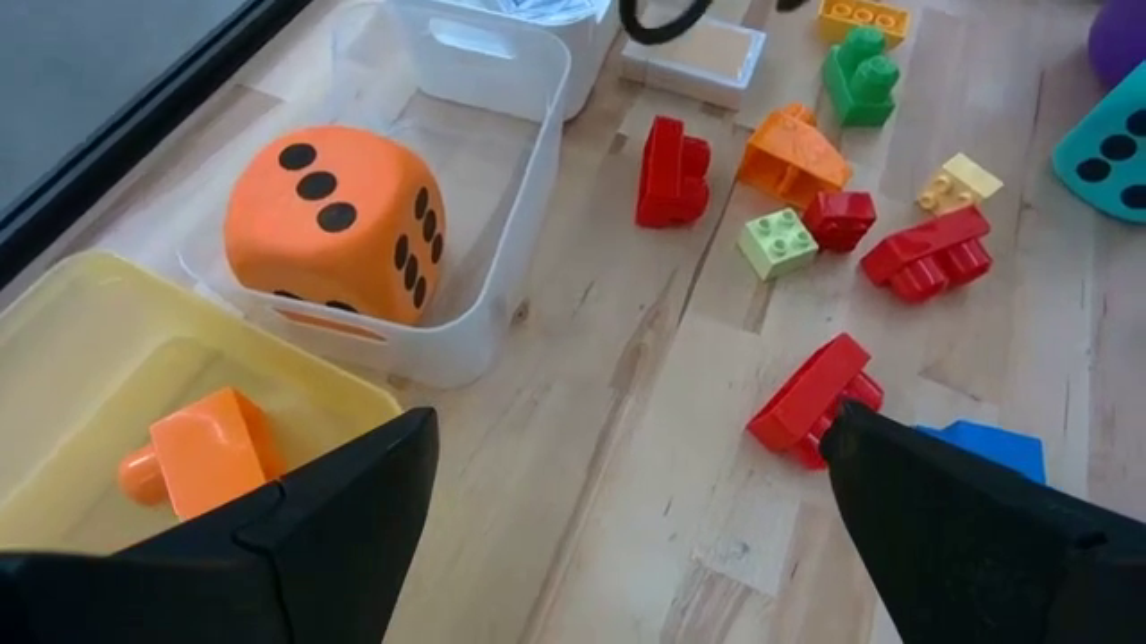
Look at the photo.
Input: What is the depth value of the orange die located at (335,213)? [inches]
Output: Approx. 10.0 in.
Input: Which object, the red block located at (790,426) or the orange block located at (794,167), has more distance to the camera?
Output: The orange block.
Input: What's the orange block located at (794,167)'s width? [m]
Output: Approx. 0.054 m.
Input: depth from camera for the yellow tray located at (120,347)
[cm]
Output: Approx. 30.7 cm.
